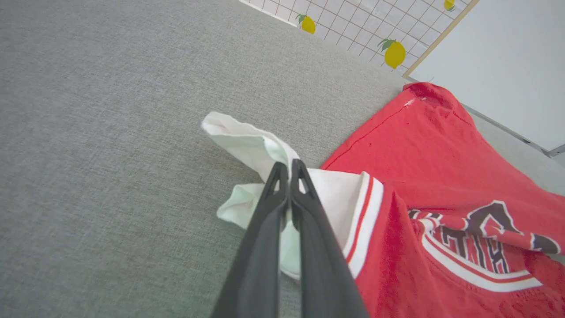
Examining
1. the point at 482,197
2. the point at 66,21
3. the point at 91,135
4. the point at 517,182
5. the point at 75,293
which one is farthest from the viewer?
the point at 517,182

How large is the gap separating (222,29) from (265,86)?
9.9 cm

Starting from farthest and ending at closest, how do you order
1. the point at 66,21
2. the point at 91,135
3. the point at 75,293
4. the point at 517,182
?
the point at 517,182, the point at 66,21, the point at 91,135, the point at 75,293

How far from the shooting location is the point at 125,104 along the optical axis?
15.9 cm

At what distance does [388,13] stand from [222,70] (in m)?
0.74

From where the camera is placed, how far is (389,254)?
153 mm

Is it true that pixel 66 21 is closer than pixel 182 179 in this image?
No

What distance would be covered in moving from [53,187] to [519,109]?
1.67 m

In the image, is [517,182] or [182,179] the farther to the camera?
[517,182]

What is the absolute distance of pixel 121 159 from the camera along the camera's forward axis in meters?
0.14

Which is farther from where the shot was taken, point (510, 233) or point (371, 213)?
point (510, 233)

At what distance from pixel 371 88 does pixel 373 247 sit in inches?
8.23

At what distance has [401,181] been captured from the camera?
19.7 centimetres

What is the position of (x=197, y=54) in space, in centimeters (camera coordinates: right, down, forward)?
(-8.2, -9.4, 20.9)

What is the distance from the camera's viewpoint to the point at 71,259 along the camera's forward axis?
0.11m

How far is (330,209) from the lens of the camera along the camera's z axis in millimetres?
151

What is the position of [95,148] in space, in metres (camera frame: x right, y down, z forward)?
(-0.122, -0.001, 0.137)

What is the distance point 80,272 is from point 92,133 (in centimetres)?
8.6

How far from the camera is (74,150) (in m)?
0.13

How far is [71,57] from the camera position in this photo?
0.17 metres

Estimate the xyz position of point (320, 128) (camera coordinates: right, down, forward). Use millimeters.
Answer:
(37, -22, 205)

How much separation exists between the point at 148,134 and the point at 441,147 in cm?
30.0

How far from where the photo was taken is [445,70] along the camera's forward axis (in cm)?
98.4
